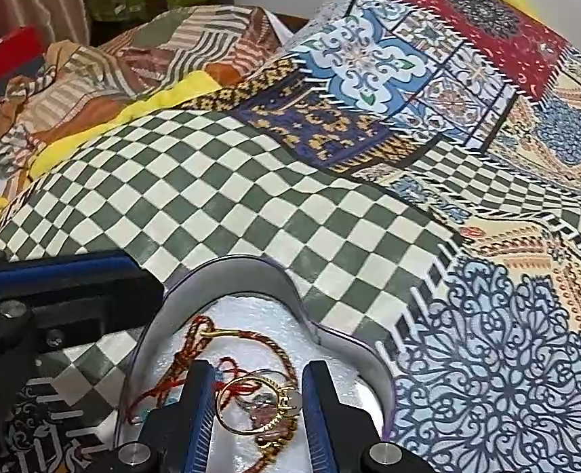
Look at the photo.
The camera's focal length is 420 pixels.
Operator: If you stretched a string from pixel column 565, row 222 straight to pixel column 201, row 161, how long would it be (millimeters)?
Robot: 232 mm.
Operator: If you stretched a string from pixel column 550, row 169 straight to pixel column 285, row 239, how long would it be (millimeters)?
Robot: 300 mm.
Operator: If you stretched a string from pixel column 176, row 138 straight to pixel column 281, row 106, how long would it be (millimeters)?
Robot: 116 mm.
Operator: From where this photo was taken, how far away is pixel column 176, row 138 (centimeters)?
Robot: 24.8 cm.
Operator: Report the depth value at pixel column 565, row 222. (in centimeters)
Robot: 23.0 cm.
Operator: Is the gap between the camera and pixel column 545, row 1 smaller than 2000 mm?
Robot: Yes.
